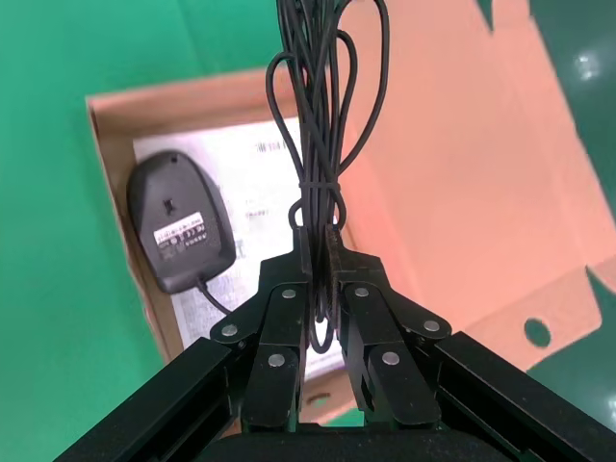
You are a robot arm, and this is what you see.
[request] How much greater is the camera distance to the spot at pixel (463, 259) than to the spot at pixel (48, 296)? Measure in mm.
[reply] 87
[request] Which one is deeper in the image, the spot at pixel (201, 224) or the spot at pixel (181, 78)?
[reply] spot at pixel (181, 78)
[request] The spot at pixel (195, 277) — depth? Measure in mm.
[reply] 294
